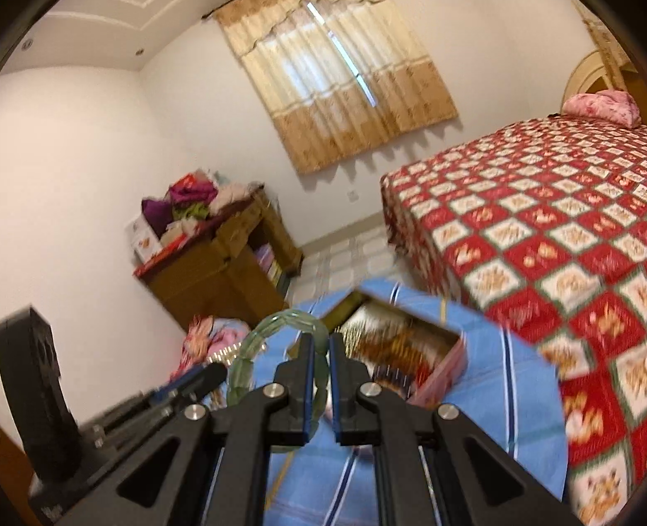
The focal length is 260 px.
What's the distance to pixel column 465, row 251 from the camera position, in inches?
Approx. 16.6 inches
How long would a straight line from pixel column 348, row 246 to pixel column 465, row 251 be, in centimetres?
Approx. 175.6 centimetres
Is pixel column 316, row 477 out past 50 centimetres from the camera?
No
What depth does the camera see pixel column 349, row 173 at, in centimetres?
Approx. 205.4 centimetres
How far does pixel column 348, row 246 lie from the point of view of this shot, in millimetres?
Approx. 2172 millimetres
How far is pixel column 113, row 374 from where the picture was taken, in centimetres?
Approx. 80.8 centimetres
